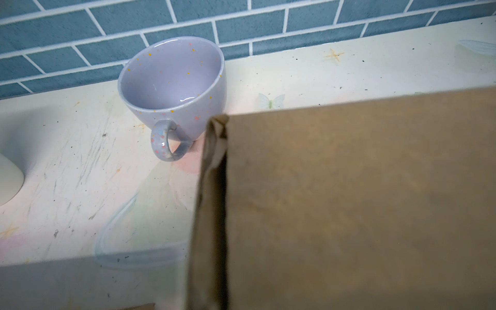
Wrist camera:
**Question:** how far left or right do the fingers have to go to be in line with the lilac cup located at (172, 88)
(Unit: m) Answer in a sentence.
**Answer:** Lining my fingers up with the lilac cup located at (172, 88) takes a sideways move of 0.097 meters left.

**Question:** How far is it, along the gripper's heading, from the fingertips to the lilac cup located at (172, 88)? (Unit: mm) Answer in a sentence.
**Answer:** The approach depth from the fingertips to the lilac cup located at (172, 88) is about 215 millimeters.

